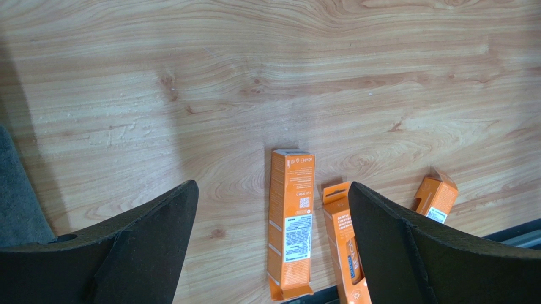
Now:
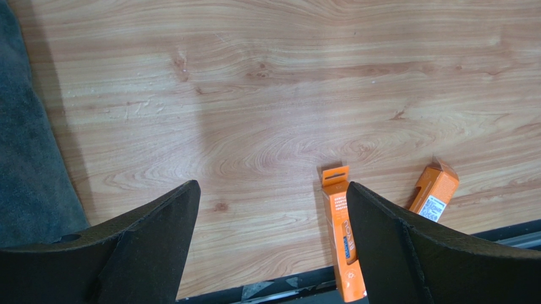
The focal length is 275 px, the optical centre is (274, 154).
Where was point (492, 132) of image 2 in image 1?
[485, 139]
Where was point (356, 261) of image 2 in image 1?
[361, 280]
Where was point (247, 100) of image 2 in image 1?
[242, 118]
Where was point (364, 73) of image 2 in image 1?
[361, 85]
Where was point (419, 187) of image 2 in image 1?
[419, 199]
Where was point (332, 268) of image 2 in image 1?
[335, 288]
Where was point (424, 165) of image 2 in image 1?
[422, 175]
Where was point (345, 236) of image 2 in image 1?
[349, 255]
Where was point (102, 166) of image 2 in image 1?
[83, 198]
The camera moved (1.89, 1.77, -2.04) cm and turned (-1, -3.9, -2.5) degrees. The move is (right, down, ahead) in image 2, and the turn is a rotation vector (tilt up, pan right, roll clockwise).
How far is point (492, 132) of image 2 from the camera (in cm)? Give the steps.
Same point in image 1: (485, 139)
Lens distortion: small
With the camera's turn undone = (485, 139) rotated by (1, 3.9, 2.5) degrees = (517, 143)
Disparity in x = 517 - 492 = 25 px
Pixels from centre = 517 - 274 = 243 px
Depth = (focal length * move right - pixels from centre * move ahead) / disparity = (275 * 1.89 - 243 * (-2.04)) / 25 = (519.75 - (-495.72)) / 25 = 1015.47 / 25 = 40.6 cm
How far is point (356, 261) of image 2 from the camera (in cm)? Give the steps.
Same point in image 1: (361, 280)
Lens distortion: small
With the camera's turn undone = (361, 280) rotated by (1, 3.9, 2.5) degrees = (376, 281)
Disparity in x = 376 - 356 = 20 px
Pixels from centre = 376 - 274 = 102 px
Depth = (focal length * move right - pixels from centre * move ahead) / disparity = (275 * 1.89 - 102 * (-2.04)) / 20 = (519.75 - (-208.08)) / 20 = 727.83 / 20 = 36.4 cm
